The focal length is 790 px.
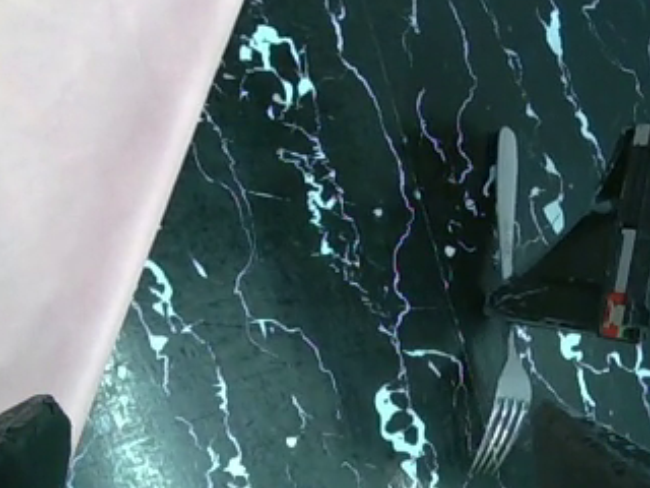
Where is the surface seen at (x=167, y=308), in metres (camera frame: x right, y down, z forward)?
(-0.072, 0.029, 0.359)

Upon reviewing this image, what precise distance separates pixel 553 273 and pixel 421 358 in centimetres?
8.1

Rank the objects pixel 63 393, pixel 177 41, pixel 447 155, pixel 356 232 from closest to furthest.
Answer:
pixel 63 393 < pixel 177 41 < pixel 356 232 < pixel 447 155

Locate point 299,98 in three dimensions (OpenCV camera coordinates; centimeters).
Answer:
(-1.3, -7.2, 40.2)

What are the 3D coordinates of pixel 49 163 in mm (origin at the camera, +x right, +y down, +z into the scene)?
(-118, -34, 341)

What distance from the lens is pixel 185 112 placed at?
1.216 feet

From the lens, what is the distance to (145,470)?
346 millimetres

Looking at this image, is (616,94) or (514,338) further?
(616,94)

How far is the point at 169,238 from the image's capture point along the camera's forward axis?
363mm

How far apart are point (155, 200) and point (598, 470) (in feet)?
0.908

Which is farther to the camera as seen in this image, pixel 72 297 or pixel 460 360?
pixel 460 360

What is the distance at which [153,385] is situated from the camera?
352 mm

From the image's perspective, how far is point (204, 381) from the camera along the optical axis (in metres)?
0.363

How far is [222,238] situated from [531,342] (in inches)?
7.65

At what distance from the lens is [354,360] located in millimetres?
401

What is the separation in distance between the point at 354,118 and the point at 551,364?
0.603 ft

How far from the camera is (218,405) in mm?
365

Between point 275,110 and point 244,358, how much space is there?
122mm

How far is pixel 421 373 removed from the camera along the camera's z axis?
41.8 centimetres

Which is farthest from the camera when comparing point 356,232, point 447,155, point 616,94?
point 616,94

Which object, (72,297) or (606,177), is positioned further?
(606,177)

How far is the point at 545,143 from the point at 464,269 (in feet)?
0.319

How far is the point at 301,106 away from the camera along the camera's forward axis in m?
0.401
